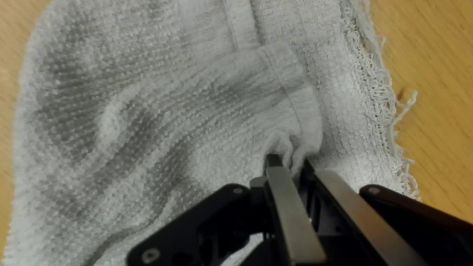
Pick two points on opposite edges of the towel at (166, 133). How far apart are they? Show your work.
Actual size ≈ 21.4 cm
Edges: (13, 133), (397, 133)
Apparent size = 397 - 13 = 384 px
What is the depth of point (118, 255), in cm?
15.8
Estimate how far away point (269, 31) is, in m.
0.163
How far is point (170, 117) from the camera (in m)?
0.163
